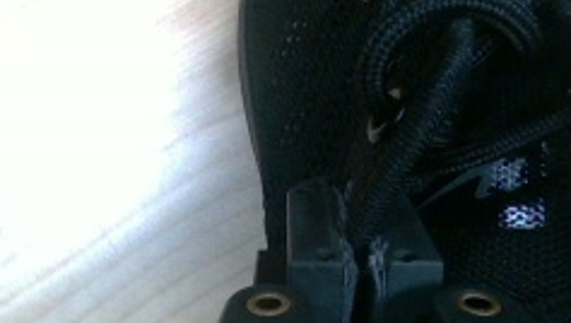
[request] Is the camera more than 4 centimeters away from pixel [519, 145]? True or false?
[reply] true
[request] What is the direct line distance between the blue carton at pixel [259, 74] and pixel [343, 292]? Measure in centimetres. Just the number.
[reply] not in view
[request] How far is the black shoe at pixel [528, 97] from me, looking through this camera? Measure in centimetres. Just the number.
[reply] 9.7
